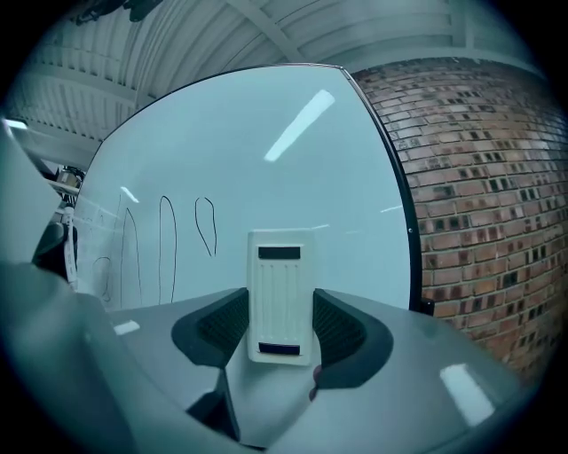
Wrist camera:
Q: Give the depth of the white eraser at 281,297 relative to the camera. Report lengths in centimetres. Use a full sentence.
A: The photo places the white eraser at 281,297 at a depth of 7.3 centimeters.
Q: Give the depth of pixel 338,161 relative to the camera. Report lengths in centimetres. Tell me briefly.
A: The photo places pixel 338,161 at a depth of 15.4 centimeters.
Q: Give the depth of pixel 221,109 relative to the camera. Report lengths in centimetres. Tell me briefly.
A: The photo places pixel 221,109 at a depth of 19.4 centimeters.
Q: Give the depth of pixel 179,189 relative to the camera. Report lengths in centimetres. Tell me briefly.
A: The photo places pixel 179,189 at a depth of 15.5 centimeters.
